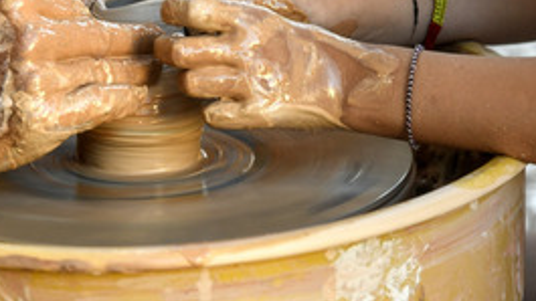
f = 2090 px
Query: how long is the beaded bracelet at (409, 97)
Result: about 5.1 centimetres
